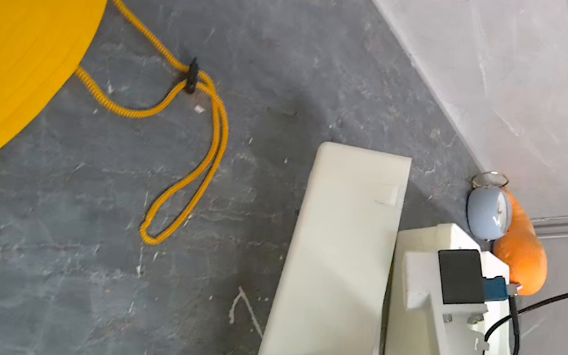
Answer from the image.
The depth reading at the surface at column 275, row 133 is 37.1 centimeters.
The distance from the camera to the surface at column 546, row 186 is 78.6 centimeters.
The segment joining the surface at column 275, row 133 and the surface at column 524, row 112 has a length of 48.8 centimeters.
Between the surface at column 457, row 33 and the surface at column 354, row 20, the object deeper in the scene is the surface at column 457, row 33.
